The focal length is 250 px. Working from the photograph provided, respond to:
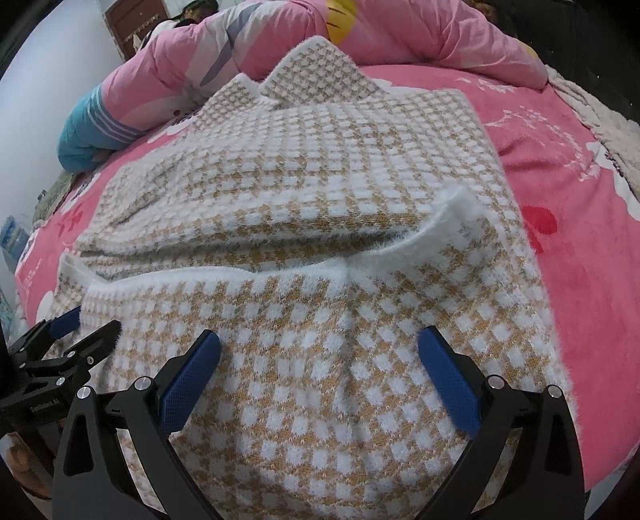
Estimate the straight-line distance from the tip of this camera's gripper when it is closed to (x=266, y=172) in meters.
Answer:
0.10

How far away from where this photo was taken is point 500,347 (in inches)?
3.08

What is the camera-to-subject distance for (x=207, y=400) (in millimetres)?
94

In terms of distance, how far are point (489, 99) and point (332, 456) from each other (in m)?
0.42

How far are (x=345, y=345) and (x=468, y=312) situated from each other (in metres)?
0.06

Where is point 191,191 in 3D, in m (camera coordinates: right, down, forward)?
(-0.086, -0.050, 0.149)

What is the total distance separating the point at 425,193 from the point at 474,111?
14.1cm

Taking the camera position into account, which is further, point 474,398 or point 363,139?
point 363,139

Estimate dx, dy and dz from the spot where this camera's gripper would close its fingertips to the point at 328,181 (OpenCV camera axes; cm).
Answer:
(0.5, -8.2, 0.1)

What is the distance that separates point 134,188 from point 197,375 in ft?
0.66

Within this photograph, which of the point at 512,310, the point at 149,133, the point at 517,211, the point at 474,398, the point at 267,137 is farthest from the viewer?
the point at 149,133

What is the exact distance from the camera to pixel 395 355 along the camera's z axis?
9.6 cm

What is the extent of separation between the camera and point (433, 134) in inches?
6.00

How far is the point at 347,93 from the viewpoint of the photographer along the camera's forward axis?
211 mm

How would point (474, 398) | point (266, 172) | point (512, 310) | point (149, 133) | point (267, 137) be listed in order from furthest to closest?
point (149, 133) → point (267, 137) → point (266, 172) → point (512, 310) → point (474, 398)

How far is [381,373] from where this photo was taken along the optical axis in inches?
3.65

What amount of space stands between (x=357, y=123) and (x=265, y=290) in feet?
0.45

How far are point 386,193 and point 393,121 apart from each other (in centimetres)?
9.9

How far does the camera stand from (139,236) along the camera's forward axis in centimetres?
14.0

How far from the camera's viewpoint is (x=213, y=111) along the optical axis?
0.855 feet

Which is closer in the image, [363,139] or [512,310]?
[512,310]

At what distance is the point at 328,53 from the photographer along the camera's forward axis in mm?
197

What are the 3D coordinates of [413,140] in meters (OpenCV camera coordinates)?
(0.067, -0.086, 0.146)

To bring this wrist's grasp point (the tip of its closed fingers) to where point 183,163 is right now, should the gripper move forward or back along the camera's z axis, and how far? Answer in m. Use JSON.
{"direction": "forward", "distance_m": 0.027}

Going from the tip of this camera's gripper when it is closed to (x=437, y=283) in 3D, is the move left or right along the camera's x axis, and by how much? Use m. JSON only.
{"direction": "right", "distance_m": 0.050}

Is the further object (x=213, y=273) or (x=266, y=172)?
(x=266, y=172)

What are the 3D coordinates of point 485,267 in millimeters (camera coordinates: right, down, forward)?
(73, 1, 89)
